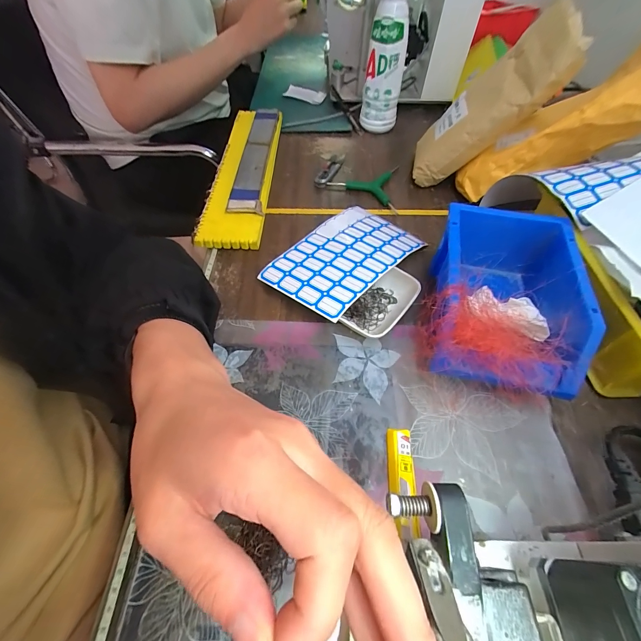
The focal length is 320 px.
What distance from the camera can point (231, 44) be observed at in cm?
79.2

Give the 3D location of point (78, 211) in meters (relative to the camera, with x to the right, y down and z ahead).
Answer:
(-0.199, -0.089, 0.261)

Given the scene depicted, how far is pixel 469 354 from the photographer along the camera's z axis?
25.4cm

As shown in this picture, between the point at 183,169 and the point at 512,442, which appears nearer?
the point at 512,442

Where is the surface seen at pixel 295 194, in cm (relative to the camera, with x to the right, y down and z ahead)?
(-3.9, -19.4, 48.8)

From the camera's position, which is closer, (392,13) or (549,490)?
(549,490)

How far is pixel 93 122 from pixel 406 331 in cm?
79.9

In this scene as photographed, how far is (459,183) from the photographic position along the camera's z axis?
1.541ft

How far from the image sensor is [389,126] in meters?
0.590

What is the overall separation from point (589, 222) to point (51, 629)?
0.627 metres

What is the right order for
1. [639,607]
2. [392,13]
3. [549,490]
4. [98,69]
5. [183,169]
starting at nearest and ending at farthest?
1. [639,607]
2. [549,490]
3. [392,13]
4. [98,69]
5. [183,169]

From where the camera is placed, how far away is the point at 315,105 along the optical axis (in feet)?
2.214

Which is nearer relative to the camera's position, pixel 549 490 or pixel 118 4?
pixel 549 490

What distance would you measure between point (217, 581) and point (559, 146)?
1.723 feet

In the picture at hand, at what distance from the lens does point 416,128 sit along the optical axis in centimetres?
62.7

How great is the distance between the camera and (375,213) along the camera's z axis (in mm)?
462

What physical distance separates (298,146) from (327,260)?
0.315 metres

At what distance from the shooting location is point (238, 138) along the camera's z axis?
1.756ft

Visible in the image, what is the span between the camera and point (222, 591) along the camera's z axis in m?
0.103

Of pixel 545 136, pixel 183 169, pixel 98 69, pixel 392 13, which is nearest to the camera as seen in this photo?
pixel 545 136

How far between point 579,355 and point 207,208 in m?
0.450

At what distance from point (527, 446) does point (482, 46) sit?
0.841 meters

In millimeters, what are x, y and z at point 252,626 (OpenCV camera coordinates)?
(-21, 93, 97)
